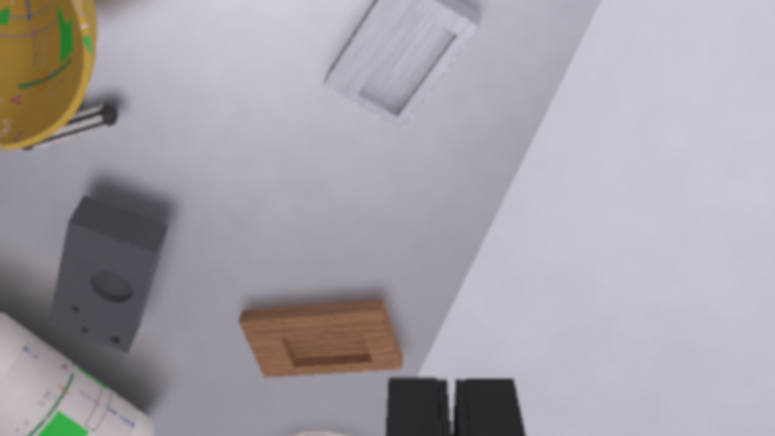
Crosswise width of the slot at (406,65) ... 2.3 cm
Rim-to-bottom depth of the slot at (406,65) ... 0.6 cm
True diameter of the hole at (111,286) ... 2.6 cm
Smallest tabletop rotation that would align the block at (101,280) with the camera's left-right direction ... 71°
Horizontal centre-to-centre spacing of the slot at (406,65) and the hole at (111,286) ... 23.5 cm
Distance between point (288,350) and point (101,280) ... 12.3 cm
